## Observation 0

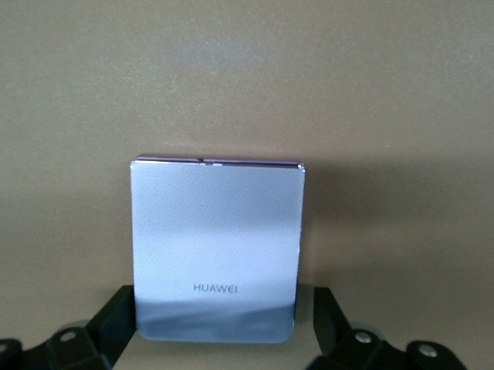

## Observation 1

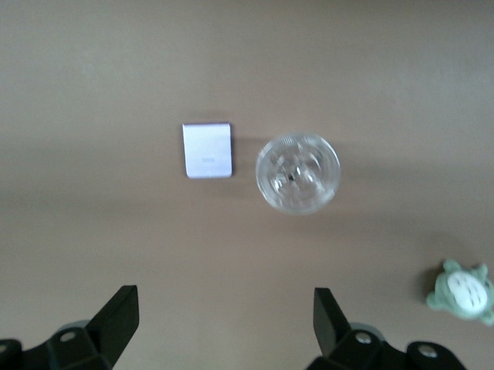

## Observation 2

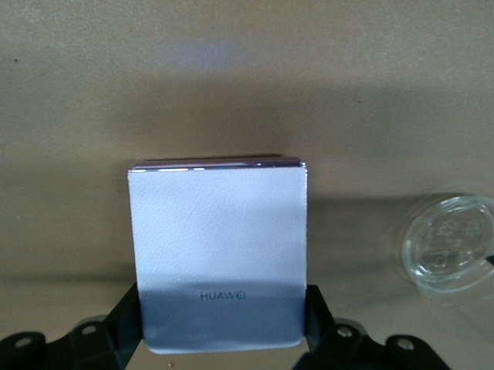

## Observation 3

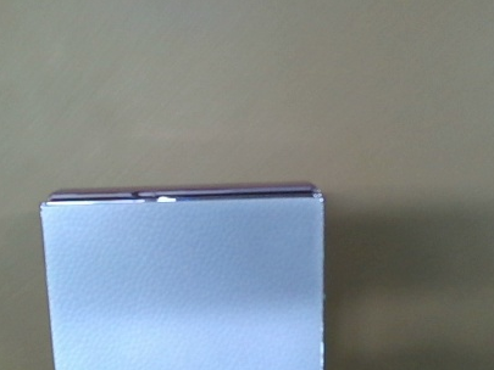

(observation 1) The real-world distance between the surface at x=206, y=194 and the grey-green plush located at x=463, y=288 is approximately 45.0 cm.
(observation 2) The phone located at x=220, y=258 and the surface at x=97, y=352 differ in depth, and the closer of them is the surface at x=97, y=352.
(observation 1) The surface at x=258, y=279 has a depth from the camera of 55.3 cm.
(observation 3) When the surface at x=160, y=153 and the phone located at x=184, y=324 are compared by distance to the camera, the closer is the phone located at x=184, y=324.
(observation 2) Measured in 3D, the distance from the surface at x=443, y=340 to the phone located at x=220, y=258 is 17.8 cm.
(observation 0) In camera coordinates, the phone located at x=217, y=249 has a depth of 13.3 cm.
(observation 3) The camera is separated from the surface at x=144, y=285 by 12.4 cm.
